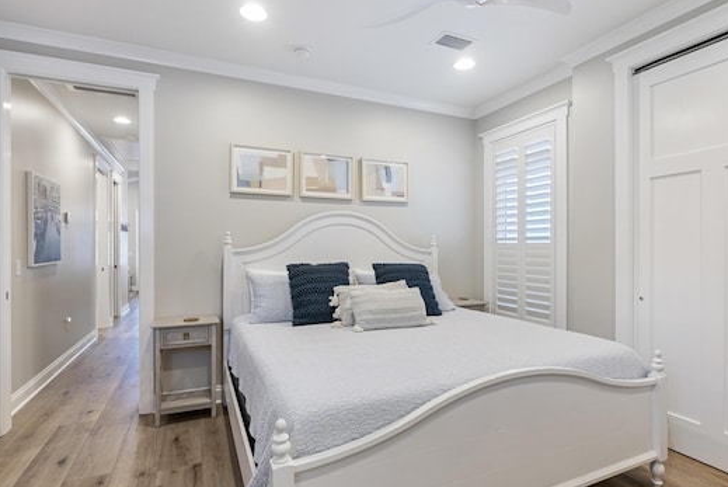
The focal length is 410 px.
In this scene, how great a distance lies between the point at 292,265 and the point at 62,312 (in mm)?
2979

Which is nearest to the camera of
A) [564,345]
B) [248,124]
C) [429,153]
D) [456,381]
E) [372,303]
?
[456,381]

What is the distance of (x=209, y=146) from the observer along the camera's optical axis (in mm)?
3276

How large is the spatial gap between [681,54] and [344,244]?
2652 millimetres

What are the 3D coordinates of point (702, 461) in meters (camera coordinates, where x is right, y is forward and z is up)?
(1.97, 2.36, -1.26)

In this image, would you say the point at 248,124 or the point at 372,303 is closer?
the point at 372,303

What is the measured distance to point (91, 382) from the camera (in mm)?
3865

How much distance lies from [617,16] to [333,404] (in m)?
2.86

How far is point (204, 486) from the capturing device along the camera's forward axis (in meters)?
2.19

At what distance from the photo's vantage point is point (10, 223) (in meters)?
2.94

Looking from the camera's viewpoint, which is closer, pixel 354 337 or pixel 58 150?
pixel 354 337

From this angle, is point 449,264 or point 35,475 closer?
point 35,475

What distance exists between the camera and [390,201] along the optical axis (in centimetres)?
387

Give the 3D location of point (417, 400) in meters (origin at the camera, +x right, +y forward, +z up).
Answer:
(0.20, 1.57, -0.60)

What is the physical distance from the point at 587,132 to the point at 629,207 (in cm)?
66

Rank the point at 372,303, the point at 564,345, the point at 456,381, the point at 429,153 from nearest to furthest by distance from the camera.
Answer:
the point at 456,381 < the point at 564,345 < the point at 372,303 < the point at 429,153

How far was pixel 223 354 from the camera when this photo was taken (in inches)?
127

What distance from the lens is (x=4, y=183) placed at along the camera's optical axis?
9.16ft

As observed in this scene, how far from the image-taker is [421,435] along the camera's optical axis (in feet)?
4.98

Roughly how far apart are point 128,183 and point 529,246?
832cm

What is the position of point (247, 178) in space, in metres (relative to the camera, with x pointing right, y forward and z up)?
(-0.94, 3.37, 0.52)

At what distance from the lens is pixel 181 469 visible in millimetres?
2355

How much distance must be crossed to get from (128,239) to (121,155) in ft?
8.62
